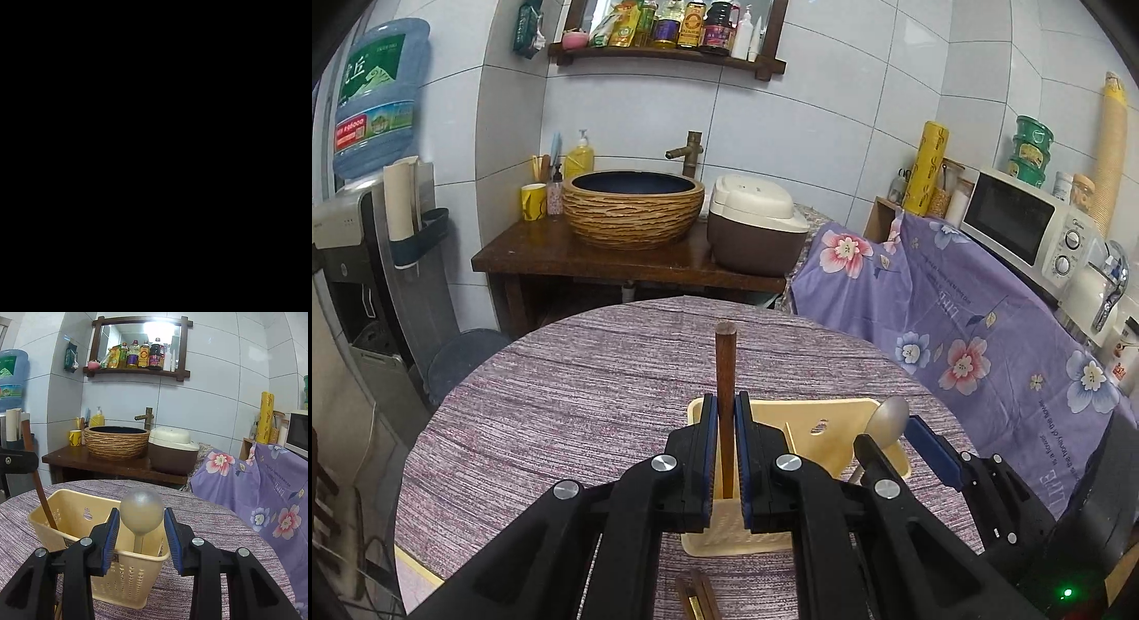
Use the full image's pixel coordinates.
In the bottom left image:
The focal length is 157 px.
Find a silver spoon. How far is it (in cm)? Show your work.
Position in the image: (142, 513)
Endpoints: (120, 505), (155, 529)
Span in the image = √((155 - 120)² + (529 - 505)²) = 42 px
Real span ≈ 3.4 cm
Distance = focal length · real span / span in the image = 157 · 3.4 / 42 = 12.7 cm
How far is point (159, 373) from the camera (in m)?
0.884
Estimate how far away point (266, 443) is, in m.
0.767
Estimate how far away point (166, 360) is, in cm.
81.7
